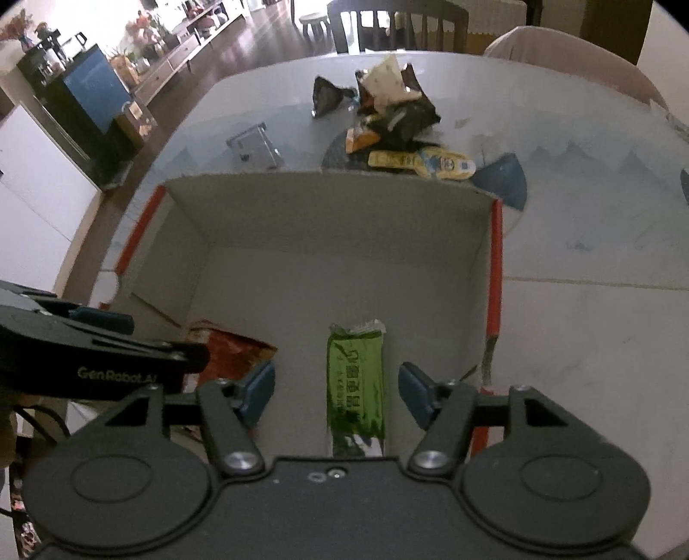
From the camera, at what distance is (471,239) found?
0.220 meters

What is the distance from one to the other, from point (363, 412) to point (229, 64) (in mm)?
3098

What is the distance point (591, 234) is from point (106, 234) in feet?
6.779

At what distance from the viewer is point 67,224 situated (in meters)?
1.384

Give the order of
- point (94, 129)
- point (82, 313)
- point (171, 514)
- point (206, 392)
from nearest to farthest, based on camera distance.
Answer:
point (171, 514), point (206, 392), point (82, 313), point (94, 129)

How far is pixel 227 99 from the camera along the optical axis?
0.488m

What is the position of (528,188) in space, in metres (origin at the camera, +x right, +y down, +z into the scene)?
(0.216, -0.119, 0.305)

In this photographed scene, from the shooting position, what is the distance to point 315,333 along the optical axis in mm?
278

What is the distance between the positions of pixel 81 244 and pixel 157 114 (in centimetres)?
126.1

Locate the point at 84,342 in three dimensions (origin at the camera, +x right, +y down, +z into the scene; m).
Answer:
(-0.092, 0.018, 0.088)

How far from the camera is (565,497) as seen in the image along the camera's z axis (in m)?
0.038

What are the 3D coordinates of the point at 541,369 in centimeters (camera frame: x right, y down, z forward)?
(17.5, 6.6, 23.2)

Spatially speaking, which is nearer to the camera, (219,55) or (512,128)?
(512,128)

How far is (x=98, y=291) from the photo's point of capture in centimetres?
35.2

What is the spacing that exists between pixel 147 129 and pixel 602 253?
2534mm

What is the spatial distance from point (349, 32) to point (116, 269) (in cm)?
307.3

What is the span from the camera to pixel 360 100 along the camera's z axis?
0.389m

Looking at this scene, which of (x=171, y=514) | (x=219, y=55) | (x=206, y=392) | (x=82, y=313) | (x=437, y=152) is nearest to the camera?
(x=171, y=514)

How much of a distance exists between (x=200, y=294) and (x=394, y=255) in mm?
201

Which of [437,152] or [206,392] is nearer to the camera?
[206,392]

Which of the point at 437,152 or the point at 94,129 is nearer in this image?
the point at 437,152

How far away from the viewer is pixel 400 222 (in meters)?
0.230

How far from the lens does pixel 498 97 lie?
0.379 metres
